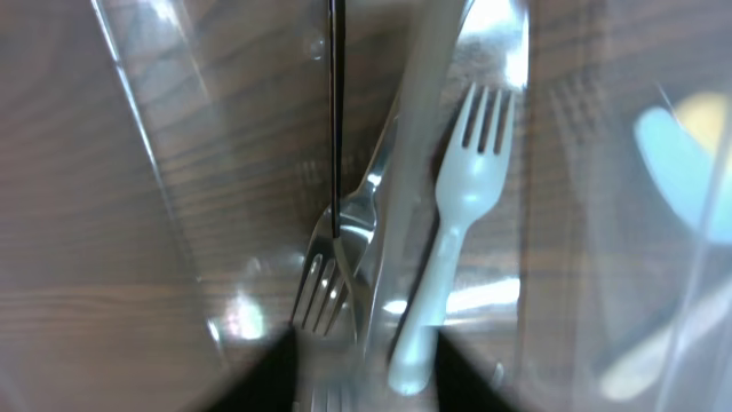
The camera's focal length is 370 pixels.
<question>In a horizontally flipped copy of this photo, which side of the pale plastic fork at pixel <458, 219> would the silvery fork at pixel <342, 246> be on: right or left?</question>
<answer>right</answer>
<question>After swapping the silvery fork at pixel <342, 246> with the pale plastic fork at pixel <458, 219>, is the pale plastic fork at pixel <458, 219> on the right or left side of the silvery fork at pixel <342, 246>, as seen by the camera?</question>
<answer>left</answer>
